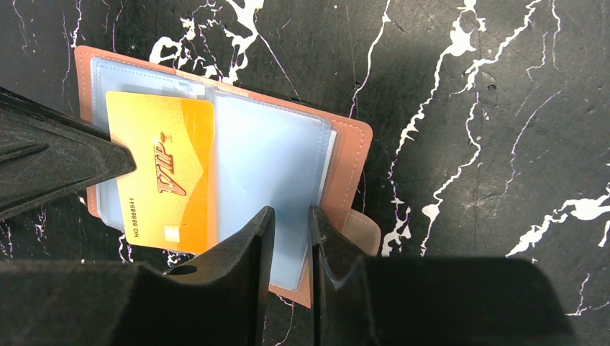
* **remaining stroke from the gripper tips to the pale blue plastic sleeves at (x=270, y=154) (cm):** 1.9
